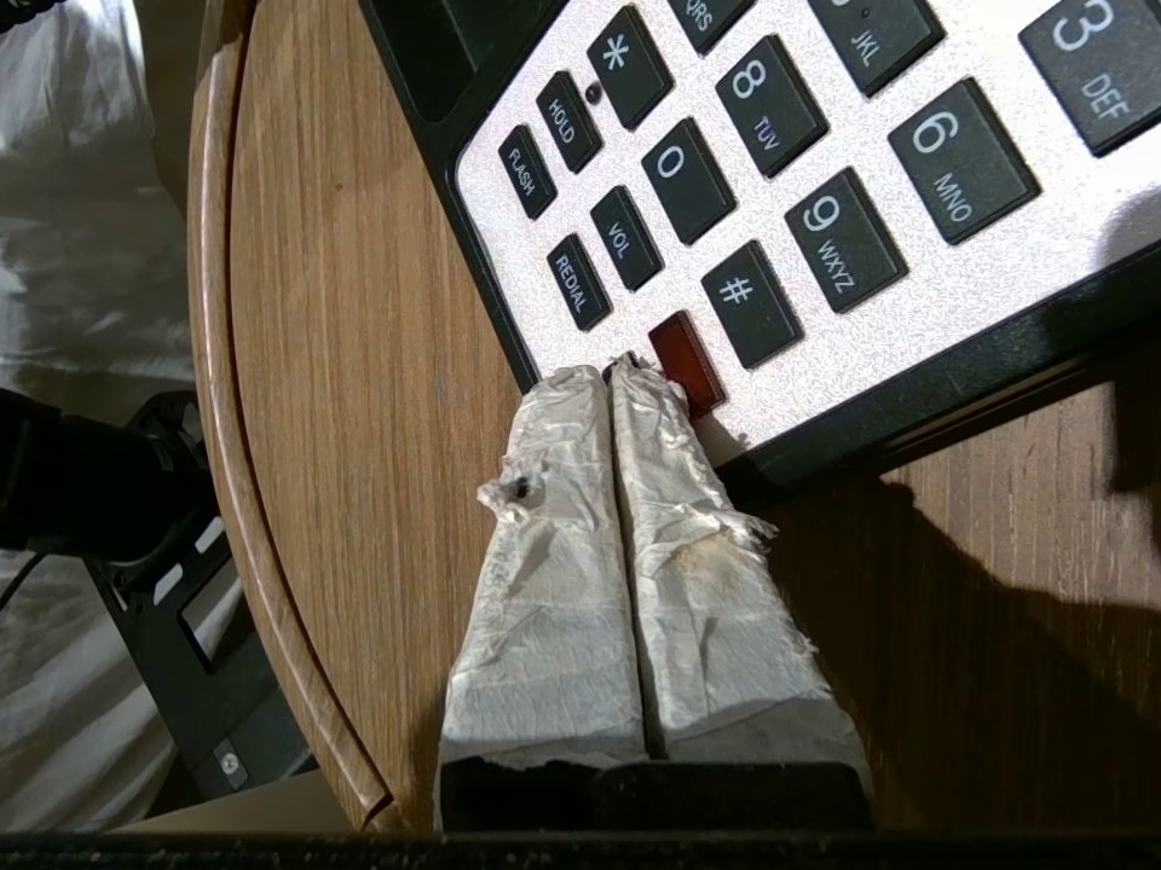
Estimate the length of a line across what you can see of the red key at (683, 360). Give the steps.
True span ≈ 1.5 cm
Opposite edges: (665, 321), (709, 413)
Span in the image = √((709 - 665)² + (413 - 321)²) = 102 px
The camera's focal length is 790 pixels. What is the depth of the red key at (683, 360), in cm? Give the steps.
Distance from the camera = focal length · true span / span in the image = 790 · 1.5 / 102 = 11.6 cm
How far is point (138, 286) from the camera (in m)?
0.544
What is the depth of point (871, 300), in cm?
9.4
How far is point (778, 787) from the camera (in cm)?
6.6
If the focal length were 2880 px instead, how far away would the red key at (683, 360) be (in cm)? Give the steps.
Distance from the camera = focal length · true span / span in the image = 2880 · 1.5 / 102 = 42.4 cm
